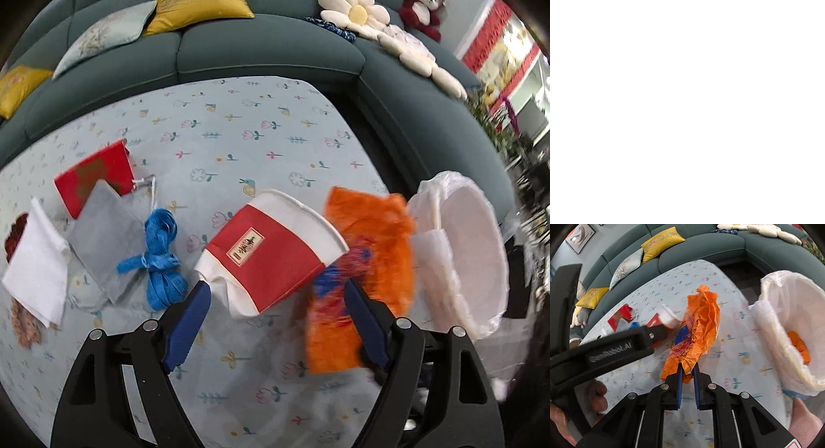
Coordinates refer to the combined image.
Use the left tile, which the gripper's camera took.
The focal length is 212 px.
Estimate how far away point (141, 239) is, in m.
0.15
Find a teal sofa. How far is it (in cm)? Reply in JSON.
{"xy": [268, 48], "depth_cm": 51.0}
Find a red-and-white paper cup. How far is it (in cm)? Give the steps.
Pixel: (272, 255)
Edge pixels: (225, 284), (316, 211)
Span in pixels = sqrt((316 - 225)^2 + (284 - 211)^2) = 117 px
Physical span ≈ 7.4 cm
Depth = focal length * physical span / span in pixels = 212 * 7.4 / 117 = 13.4 cm
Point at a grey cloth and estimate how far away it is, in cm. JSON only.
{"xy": [103, 238], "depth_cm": 14.7}
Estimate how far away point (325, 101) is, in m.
0.28
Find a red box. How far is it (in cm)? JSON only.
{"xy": [96, 176], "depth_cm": 14.3}
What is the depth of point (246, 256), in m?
0.13
